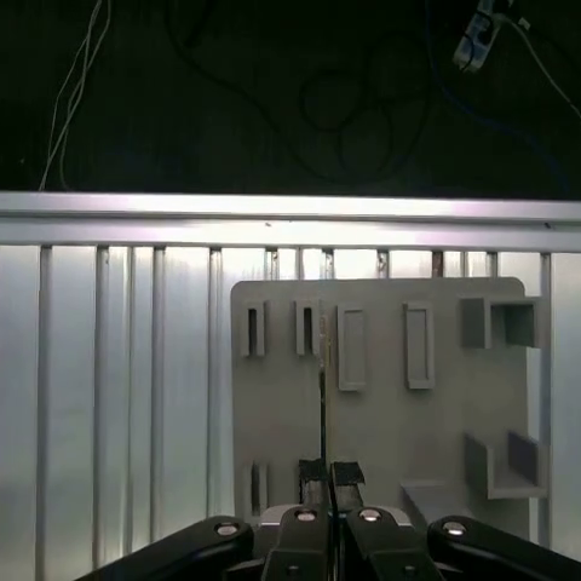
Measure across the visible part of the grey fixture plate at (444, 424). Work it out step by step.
True size ≈ 20.7 cm
Edge pixels: (233, 406), (527, 406)
Apparent size = 527 - 233 = 294 px
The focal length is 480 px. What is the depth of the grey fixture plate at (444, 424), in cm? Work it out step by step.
Distance = focal length × true size / apparent size = 480 × 20.7 / 294 = 33.8 cm
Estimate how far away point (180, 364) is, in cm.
33.9
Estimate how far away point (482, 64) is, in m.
1.189
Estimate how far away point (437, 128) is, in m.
1.184
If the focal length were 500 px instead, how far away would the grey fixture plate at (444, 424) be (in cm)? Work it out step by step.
Distance = focal length × true size / apparent size = 500 × 20.7 / 294 = 35.2 cm
